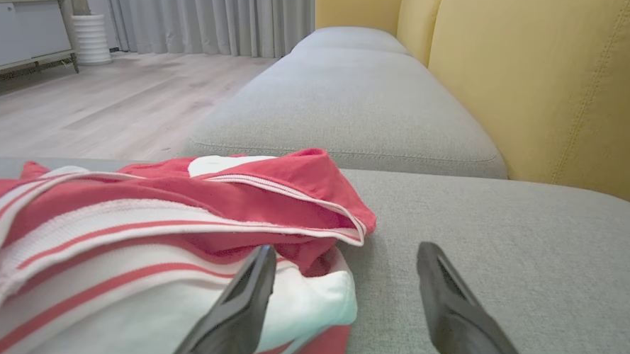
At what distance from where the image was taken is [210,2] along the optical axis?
346.5 centimetres

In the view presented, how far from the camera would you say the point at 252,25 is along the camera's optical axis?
350.2 centimetres

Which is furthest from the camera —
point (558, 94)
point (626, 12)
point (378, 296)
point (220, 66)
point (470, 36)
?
point (220, 66)

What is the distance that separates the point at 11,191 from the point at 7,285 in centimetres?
4.1

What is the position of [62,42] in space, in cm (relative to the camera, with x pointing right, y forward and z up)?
(-172.4, 261.5, 91.5)

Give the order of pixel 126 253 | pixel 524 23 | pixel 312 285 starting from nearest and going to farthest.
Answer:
pixel 126 253
pixel 312 285
pixel 524 23

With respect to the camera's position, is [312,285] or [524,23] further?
[524,23]

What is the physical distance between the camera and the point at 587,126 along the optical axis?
46.5 centimetres

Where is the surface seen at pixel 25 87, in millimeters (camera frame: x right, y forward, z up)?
(-1813, 2360, 555)

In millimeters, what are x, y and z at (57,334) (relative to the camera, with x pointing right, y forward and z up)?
(-82, 109, -50)

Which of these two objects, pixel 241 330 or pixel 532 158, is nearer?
pixel 241 330

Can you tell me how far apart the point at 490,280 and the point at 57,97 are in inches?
99.82

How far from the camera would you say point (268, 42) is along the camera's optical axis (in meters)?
3.543

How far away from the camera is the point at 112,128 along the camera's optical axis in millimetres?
1671

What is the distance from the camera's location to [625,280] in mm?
228

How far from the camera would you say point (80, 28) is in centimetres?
286.7

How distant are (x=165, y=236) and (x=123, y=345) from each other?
0.131 ft

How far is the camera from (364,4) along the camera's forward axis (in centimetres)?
254.1

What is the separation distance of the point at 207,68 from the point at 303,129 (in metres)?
2.627

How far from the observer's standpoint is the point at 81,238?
0.387 feet

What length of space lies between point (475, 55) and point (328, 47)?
751mm

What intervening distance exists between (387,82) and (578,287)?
73.2 centimetres

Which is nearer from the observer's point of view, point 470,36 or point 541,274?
point 541,274
